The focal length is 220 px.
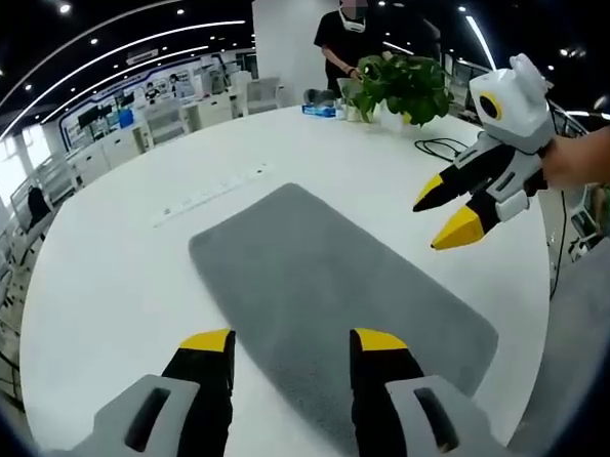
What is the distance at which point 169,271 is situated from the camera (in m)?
0.24

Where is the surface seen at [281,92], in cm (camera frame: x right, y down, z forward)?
(-31.9, -186.2, 255.6)

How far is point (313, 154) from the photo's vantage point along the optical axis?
1.618 ft

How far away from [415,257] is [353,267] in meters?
0.09

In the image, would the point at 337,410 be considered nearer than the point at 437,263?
Yes

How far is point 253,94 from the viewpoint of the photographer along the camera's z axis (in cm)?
237.0

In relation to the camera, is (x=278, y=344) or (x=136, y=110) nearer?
(x=278, y=344)

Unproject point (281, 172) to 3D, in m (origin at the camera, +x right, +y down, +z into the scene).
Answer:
(-0.047, -0.111, 0.423)

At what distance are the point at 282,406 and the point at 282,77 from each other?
11.460 ft

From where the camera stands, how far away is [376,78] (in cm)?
55.2

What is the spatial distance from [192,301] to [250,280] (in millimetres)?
73

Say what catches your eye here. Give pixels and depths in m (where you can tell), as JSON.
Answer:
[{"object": "black cable", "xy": [437, 142]}, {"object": "blue box", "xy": [319, 109], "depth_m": 0.813}, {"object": "potted plant", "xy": [396, 84], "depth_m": 0.518}, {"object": "white table", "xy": [114, 260]}, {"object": "standing person", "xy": [344, 45]}, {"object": "grey towel", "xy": [329, 291], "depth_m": 0.220}]

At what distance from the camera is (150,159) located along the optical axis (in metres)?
0.60

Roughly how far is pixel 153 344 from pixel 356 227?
0.29 m

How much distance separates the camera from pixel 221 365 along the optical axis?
69 millimetres

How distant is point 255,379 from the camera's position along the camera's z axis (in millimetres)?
150

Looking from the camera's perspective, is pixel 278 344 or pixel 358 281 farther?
pixel 358 281

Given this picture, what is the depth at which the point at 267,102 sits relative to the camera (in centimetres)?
253.0
